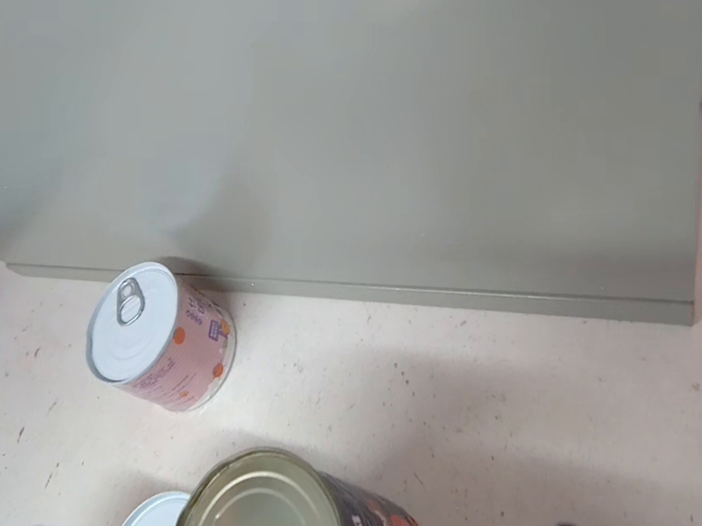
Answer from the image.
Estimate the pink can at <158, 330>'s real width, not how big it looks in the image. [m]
0.093 metres
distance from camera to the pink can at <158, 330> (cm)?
34.2 centimetres
